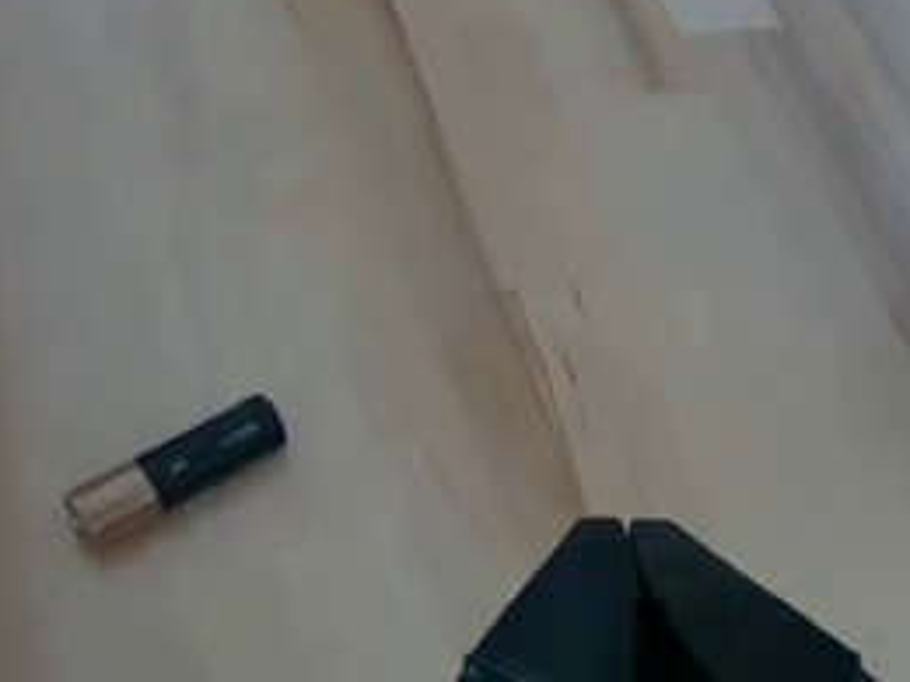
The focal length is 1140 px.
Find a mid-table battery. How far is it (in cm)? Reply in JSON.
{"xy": [176, 470], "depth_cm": 24.7}
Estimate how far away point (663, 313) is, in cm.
31.3
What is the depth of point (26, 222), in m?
0.29
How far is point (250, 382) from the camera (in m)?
0.28
